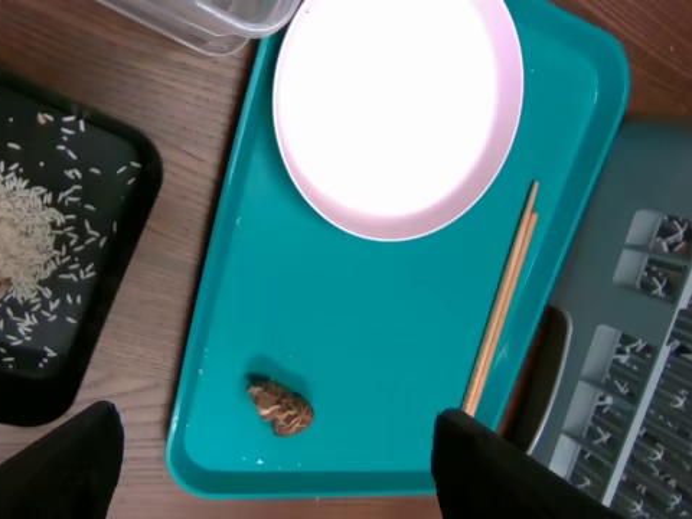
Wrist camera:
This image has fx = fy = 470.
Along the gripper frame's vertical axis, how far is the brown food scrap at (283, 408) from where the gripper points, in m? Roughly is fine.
Go 0.17 m down.

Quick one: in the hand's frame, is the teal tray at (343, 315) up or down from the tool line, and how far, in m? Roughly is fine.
It's 0.13 m down in the gripper's frame.

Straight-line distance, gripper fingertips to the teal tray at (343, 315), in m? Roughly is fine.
roughly 0.28 m

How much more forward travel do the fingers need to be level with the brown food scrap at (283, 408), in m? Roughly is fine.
0.19 m or so.

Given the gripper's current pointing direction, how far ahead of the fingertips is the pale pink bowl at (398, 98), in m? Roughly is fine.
Around 0.27 m to go.

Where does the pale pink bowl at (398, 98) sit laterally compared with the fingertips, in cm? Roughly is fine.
I'd say 8 cm to the right.

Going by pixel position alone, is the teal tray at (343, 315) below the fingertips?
No.

